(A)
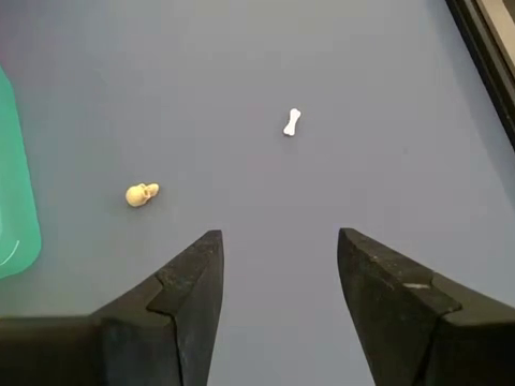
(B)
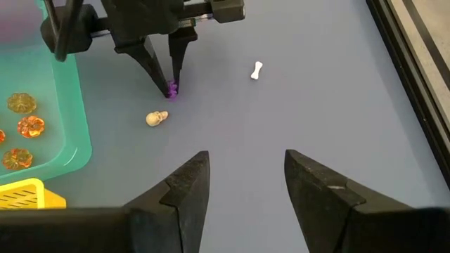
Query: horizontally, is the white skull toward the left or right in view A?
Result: Left.
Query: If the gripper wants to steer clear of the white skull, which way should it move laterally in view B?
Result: Right.
